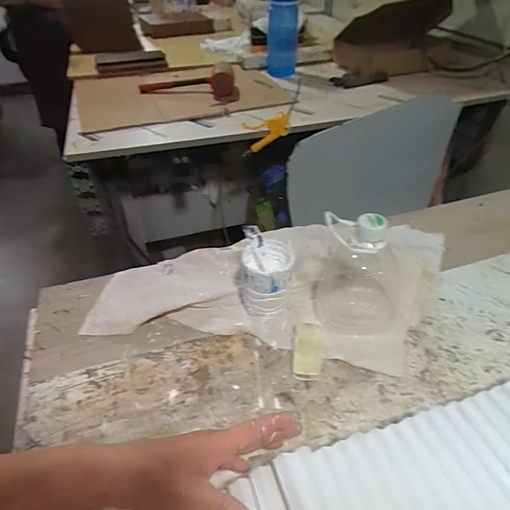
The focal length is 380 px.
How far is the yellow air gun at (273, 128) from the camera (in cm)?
103.0
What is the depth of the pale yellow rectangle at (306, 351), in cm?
45.5
